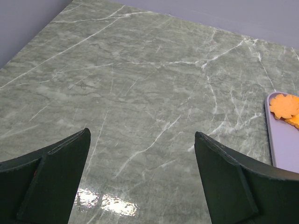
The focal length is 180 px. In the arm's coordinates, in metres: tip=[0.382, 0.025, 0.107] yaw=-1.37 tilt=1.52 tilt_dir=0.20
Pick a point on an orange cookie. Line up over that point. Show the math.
Orange cookie: at (284, 105)
Where the gripper would land: (133, 172)
Gap right in the image ≈ 0.236 m
Gap up in the image ≈ 0.114 m
Image right, in the arm's axes = (cos(yaw), sin(yaw)) = (cos(-1.37), sin(-1.37)) = (0.199, -0.980)
Image up, in the arm's axes = (-sin(yaw), cos(yaw)) = (0.980, 0.199)
Move = gap right × image right + gap up × image up = 0.236 × (0.199, -0.980) + 0.114 × (0.980, 0.199) = (0.159, -0.209) m
New position = tip + move = (0.382, 0.025) + (0.159, -0.209) = (0.541, -0.184) m
Length of the move = √(0.159² + (-0.209)²) = 0.263 m
Lined up before moving (within 0.02 m)? 0.263 ≥ 0.02, so no
